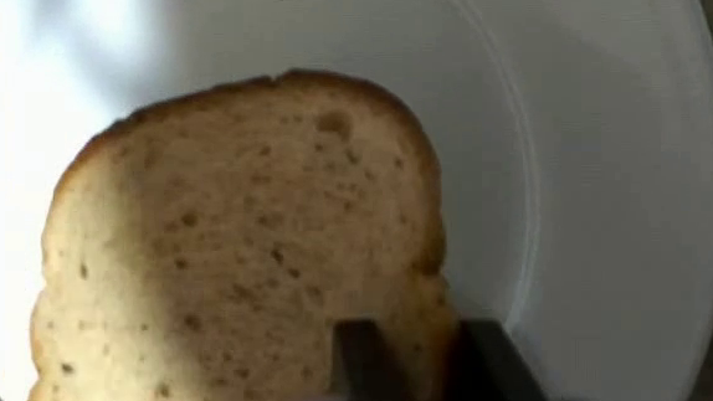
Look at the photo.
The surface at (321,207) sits 16.8 cm from the camera.
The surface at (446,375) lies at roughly 16.5 cm from the camera.
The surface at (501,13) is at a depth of 19.8 cm.
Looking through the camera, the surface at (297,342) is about 16.1 cm away.
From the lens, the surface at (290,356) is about 16.1 cm away.
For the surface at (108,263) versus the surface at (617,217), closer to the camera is the surface at (108,263).
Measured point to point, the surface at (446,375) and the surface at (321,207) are 3.8 cm apart.
